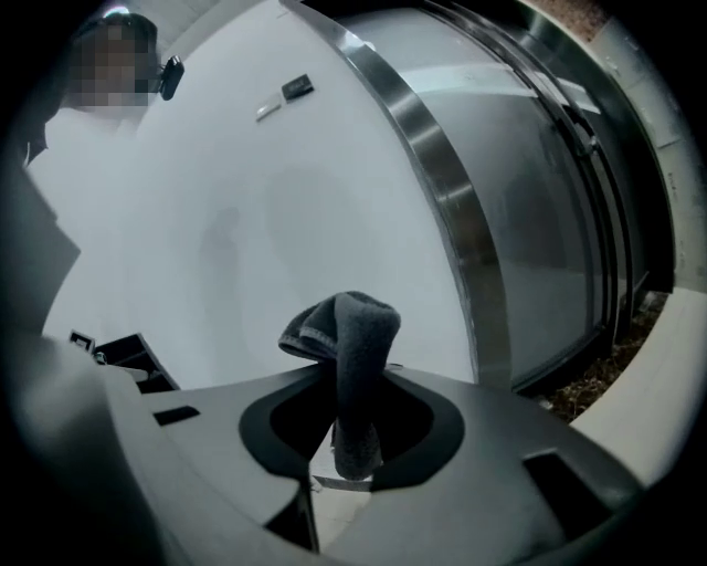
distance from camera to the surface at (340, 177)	26 centimeters
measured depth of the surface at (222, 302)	34 centimeters
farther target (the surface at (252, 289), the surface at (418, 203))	the surface at (252, 289)
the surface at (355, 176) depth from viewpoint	25 centimeters
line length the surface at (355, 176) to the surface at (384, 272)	17 centimeters
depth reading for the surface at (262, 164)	29 centimeters
